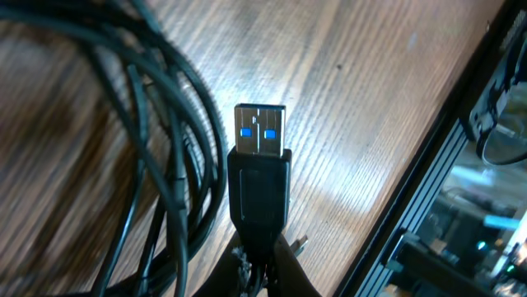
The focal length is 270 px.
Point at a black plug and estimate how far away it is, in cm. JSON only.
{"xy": [258, 159], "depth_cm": 7.6}
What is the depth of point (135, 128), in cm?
12.0
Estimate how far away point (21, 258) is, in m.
0.114
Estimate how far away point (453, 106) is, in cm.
29.0
